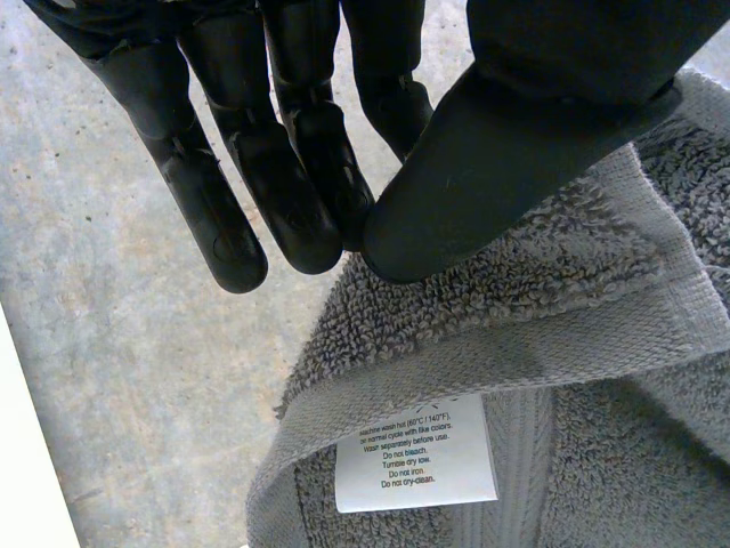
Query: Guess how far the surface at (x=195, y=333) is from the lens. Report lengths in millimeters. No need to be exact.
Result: 592 mm
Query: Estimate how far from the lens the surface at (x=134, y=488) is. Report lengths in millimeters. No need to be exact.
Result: 558 mm
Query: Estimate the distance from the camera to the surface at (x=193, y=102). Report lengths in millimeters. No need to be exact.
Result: 624 mm
